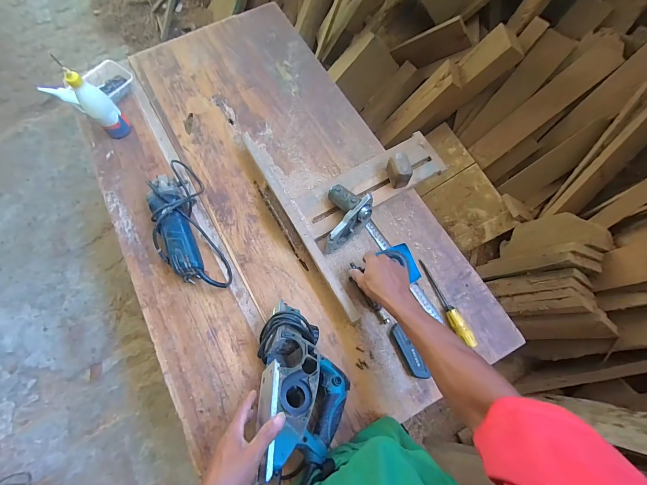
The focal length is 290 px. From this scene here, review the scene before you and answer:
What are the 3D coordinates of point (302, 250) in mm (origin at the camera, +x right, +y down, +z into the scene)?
(-48, 18, 678)

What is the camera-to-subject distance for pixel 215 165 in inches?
30.52

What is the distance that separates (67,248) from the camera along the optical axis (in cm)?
147.7

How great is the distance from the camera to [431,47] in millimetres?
1269

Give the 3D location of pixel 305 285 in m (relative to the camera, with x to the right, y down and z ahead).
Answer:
(-0.041, 0.098, 0.666)

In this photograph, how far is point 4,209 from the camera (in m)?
1.490

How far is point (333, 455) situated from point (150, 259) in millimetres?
563

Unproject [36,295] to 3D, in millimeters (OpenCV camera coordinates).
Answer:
(-1372, 253, 1401)

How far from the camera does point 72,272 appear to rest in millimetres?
1423

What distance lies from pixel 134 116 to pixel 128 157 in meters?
0.129

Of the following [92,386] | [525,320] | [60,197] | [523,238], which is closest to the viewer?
[525,320]

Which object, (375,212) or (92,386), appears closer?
(375,212)

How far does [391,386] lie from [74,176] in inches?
74.83

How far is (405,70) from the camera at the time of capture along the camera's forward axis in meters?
1.370

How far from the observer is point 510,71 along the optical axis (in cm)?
119.5

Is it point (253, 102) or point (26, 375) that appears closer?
point (253, 102)

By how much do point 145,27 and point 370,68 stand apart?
156.8 cm

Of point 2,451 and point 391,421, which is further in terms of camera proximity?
point 2,451

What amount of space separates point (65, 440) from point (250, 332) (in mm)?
1219

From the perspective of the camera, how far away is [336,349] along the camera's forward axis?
0.617 m

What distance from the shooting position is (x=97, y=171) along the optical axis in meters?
0.766

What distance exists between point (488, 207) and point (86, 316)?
1.848 m

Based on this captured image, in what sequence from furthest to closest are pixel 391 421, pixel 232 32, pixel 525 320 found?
pixel 525 320 > pixel 232 32 > pixel 391 421
